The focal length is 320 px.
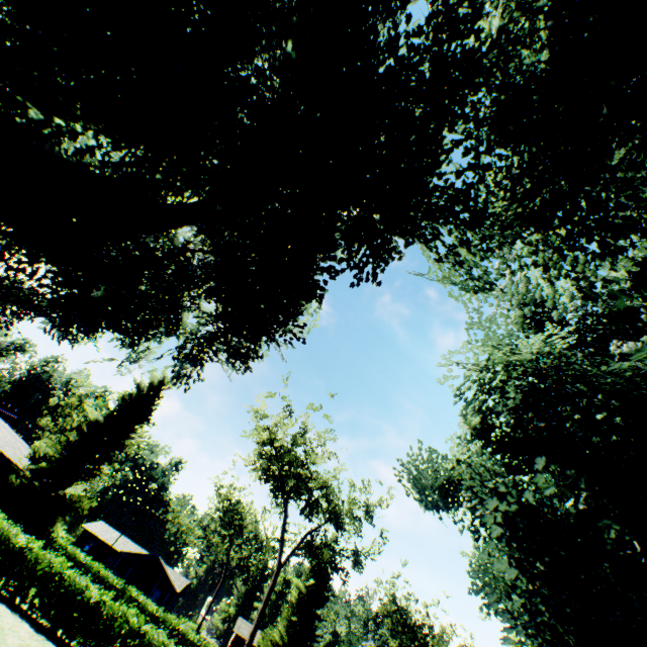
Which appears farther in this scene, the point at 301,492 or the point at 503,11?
the point at 301,492

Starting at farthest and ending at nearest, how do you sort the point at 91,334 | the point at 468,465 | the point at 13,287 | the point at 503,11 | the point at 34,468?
1. the point at 34,468
2. the point at 91,334
3. the point at 468,465
4. the point at 13,287
5. the point at 503,11

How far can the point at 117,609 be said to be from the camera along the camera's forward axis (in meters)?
14.8

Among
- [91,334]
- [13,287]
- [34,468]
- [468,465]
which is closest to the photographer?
[13,287]

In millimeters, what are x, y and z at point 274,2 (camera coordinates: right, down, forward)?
(-1622, -10620, 10703)

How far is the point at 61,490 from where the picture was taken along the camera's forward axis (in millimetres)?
33438

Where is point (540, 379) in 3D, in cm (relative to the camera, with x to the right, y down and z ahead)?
(1005, 260, 1499)

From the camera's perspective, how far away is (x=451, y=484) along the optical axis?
1856 cm

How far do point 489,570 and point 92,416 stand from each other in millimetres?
39276

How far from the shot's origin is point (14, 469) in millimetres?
30234

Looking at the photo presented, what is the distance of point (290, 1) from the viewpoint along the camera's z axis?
1155 centimetres

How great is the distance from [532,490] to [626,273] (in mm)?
10807

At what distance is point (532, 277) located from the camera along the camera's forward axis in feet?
46.3

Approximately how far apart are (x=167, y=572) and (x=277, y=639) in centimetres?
3005

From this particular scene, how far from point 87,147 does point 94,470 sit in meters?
35.0

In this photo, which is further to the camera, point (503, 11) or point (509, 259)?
point (509, 259)

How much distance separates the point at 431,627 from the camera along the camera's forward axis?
46156mm

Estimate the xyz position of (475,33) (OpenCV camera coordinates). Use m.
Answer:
(4.65, -8.85, 9.88)

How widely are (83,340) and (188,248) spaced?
8.96 metres

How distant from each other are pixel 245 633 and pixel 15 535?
60.9m

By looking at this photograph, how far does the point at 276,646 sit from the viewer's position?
109 feet

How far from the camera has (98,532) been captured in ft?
194

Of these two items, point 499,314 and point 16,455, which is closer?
point 499,314
